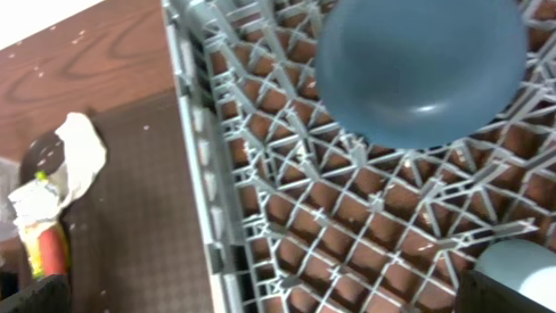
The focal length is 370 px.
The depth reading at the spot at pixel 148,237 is 46.9 cm.
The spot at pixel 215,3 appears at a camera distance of 47.2 cm.
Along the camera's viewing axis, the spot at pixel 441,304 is 7.9 cm out.
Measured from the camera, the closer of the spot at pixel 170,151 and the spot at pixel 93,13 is the spot at pixel 170,151.
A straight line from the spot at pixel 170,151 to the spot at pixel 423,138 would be 31.7 cm long.
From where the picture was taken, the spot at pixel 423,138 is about 33.9 cm away.
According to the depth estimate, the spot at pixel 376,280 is 38.5 cm from the camera.
